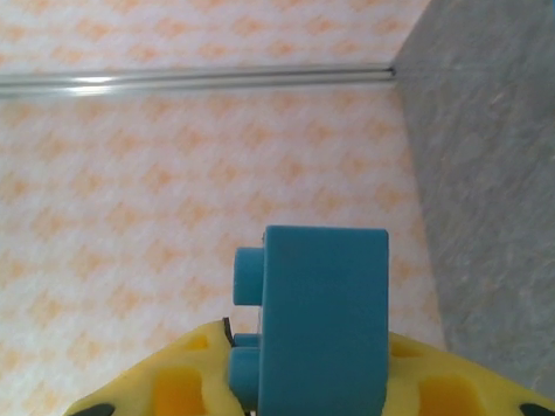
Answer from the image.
what depth is the spot at (138, 369) at
(A) 28.6 centimetres (B) 7.5 centimetres (C) 11.7 centimetres (D) 18.3 centimetres
(B)
Please report the distance between the lens and the light blue brick at (319, 341).
(A) 10.0 centimetres (B) 4.7 centimetres (C) 6.9 centimetres
(C)
i need the depth for the spot at (40, 116)
(A) 87.3 centimetres (B) 50.5 centimetres
(A)
Is the spot at (358, 137) nearer the camera than the spot at (101, 15), or is it the reverse?
(A) the spot at (358, 137) (B) the spot at (101, 15)
(B)
From where this photo was taken, how far away is the spot at (324, 104)?
(A) 91.0 centimetres (B) 750.6 centimetres (C) 183.9 centimetres (D) 371.5 centimetres
(A)
Determine whether the spot at (429, 275) is positioned at a distance of less than 100 centimetres from the camera.
(A) No (B) Yes
(B)
Range to the spot at (198, 248)?
(A) 170.8 centimetres (B) 83.5 centimetres (C) 40.8 centimetres
(B)
